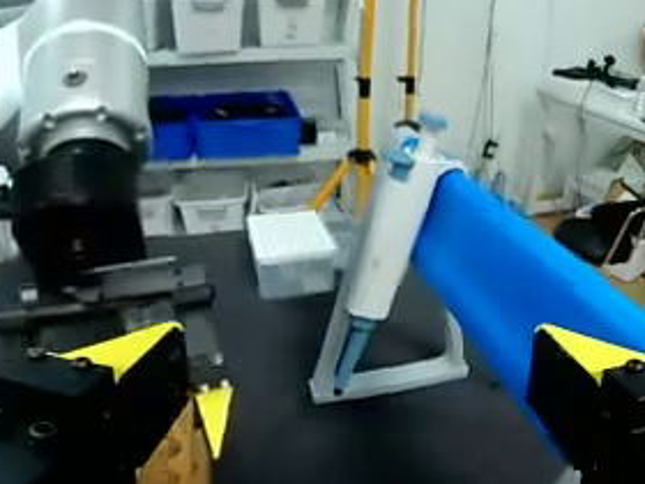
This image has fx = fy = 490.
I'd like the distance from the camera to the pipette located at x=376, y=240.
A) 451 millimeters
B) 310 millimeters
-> B) 310 millimeters
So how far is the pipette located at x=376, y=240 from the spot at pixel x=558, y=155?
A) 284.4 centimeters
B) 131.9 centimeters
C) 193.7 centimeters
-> A) 284.4 centimeters
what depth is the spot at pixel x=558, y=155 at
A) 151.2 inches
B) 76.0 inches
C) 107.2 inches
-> C) 107.2 inches
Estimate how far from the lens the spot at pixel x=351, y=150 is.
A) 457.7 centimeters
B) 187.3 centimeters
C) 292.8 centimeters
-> B) 187.3 centimeters
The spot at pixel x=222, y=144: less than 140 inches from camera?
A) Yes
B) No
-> A) Yes
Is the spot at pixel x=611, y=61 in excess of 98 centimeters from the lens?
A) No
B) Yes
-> B) Yes
